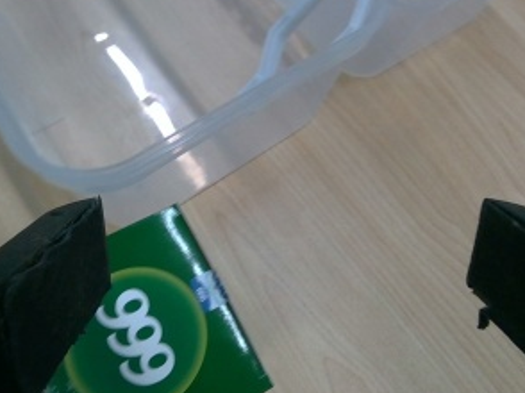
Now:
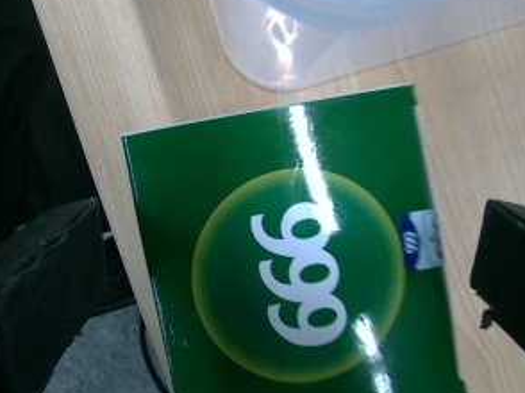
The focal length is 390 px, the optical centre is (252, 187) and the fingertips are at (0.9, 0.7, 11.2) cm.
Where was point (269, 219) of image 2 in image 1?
[107, 307]
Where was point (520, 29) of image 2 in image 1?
[291, 139]
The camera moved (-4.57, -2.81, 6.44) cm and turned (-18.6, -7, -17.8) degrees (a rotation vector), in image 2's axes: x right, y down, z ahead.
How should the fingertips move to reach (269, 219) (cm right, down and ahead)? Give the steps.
In image 1: (107, 307)
Lens distortion: small
Without the rotation = (107, 307) rotated by (18.6, 7, 17.8) degrees = (153, 137)
Disparity in x = 153 - 269 = -116 px
Pixels from centre = 153 - 252 = -99 px
Depth = (focal length * move right - pixels from centre * move ahead) / disparity = (390 * (-4.57) - (-99) * 6.44) / (-116) = (-1782.3 - (-637.56)) / (-116) = -1144.74 / (-116) = 9.9 cm
Right of the camera = (x - centre x) * depth / focal length = (269 - 252) * 9.9 / 390 = 0.4 cm
Down from the camera = (y - centre y) * depth / focal length = (219 - 187) * 9.9 / 390 = 0.8 cm
From the fingertips = (right, down, depth) - fingertips = (0.4, 0.8, 9.9) - (0.9, 0.7, 11.2) = (-0.5, 0.1, -1.3) cm
Between the fingers? yes
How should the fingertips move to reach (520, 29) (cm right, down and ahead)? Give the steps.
In image 1: (291, 139)
Lens distortion: small
Without the rotation = (291, 139) rotated by (18.6, 7, 17.8) degrees = (381, 24)
Disparity in x = 381 - 520 = -139 px
Pixels from centre = 381 - 252 = 129 px
Depth = (focal length * move right - pixels from centre * move ahead) / disparity = (390 * (-4.57) - 129 * 6.44) / (-139) = (-1782.3 - 830.76) / (-139) = -2613.06 / (-139) = 18.8 cm
Right of the camera ≈ 13.1 cm
Down from the camera ≈ -7.7 cm
From the fingertips = (right, down, depth) - fingertips = (13.1, -7.7, 18.8) - (0.9, 0.7, 11.2) = (12.2, -8.4, 7.6) cm
Between the fingers? no
